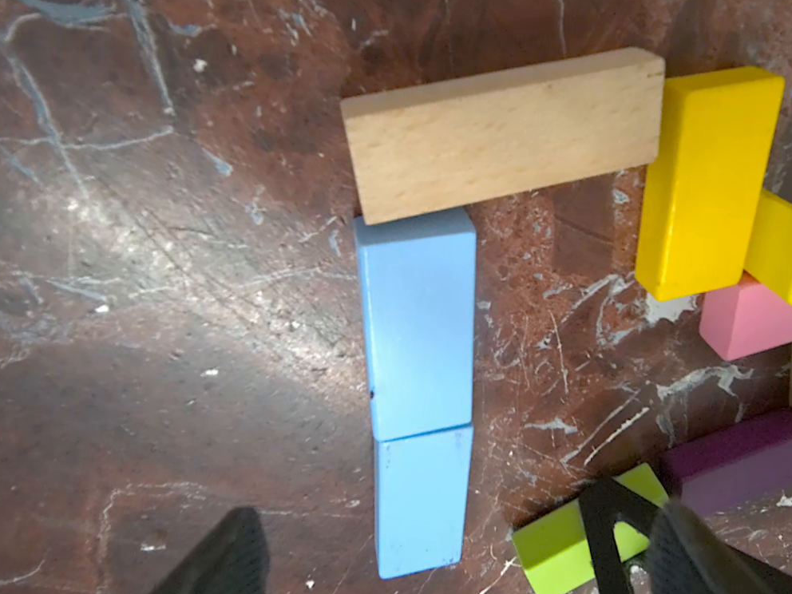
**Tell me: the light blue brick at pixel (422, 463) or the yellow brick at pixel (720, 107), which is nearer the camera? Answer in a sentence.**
Of the light blue brick at pixel (422, 463) and the yellow brick at pixel (720, 107), the camera is closer to the yellow brick.

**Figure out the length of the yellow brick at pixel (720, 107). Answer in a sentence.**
Based on the photo, the length of the yellow brick at pixel (720, 107) is estimated at 2.4 inches.

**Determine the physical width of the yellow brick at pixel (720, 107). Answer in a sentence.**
Width-wise, the yellow brick at pixel (720, 107) comes in at 1.3 inches.

